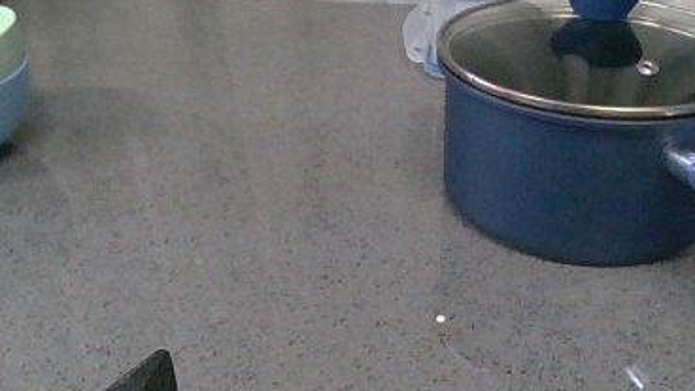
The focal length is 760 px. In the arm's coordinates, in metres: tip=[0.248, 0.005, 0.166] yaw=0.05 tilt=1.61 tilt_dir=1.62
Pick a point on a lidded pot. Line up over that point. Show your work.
Lidded pot: pixel (597, 129)
Where the gripper would land: below the picture
Gap right in the picture ≈ 0.074 m
Gap up in the picture ≈ 0.238 m
Picture right, in the arm's axes = (cos(yaw), sin(yaw)) = (cos(0.05), sin(0.05)) = (0.999, 0.050)
Picture up, in the arm's axes = (-sin(yaw), cos(yaw)) = (-0.050, 0.999)
Move = gap right × picture right + gap up × picture up = 0.074 × (0.999, 0.050) + 0.238 × (-0.050, 0.999) = (0.062, 0.241) m
Target = tip + move = (0.248, 0.005) + (0.062, 0.241) = (0.310, 0.246) m
Distance to move = √(0.062² + 0.241²) = 0.249 m
Lined up before the move (within 0.02 m)? 0.249 ≥ 0.02, so no
